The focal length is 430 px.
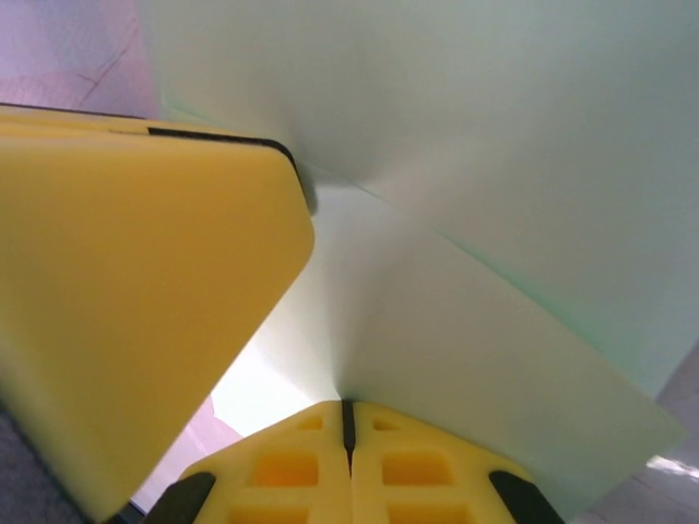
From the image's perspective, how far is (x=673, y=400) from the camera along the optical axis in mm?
51

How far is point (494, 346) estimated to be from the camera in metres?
0.064

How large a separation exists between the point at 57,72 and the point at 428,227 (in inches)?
4.02

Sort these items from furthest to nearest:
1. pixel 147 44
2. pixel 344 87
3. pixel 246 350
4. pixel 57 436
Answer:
pixel 246 350
pixel 147 44
pixel 344 87
pixel 57 436

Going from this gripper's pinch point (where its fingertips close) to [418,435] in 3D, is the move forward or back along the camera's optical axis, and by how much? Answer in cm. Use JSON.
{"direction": "back", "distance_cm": 1.9}

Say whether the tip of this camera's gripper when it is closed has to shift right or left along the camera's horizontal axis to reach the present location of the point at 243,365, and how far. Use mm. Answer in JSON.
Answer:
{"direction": "left", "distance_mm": 29}

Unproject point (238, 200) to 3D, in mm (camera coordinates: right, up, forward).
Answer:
(-12, 7, 48)

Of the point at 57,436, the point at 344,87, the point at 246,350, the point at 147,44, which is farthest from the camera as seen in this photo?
the point at 246,350

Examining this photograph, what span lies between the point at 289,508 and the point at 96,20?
0.318 feet

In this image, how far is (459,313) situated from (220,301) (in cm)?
3.6

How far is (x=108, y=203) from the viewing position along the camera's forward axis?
0.036 m

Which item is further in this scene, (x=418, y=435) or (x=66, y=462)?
(x=418, y=435)

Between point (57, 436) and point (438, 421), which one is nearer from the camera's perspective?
point (57, 436)

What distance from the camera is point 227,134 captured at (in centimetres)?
7.1

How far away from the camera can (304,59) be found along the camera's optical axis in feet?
0.200

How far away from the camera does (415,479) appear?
7.1 centimetres

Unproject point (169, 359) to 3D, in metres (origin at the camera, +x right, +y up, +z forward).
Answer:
(-0.017, -0.009, 0.042)

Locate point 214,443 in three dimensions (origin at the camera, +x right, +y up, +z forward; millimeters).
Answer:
(-47, -66, 155)

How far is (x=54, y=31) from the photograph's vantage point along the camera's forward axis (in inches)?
3.83

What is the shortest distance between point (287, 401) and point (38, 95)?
0.106 m

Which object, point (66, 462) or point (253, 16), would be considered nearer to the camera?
point (66, 462)

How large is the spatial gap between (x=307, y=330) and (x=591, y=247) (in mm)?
57

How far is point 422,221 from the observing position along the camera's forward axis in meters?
0.061

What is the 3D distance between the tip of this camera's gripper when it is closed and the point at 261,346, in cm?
2.9

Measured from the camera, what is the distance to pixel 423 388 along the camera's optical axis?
7.7 centimetres

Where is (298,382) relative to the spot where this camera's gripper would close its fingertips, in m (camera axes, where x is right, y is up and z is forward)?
(-0.012, 0.007, 0.008)

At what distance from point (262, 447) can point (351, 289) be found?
0.030 m
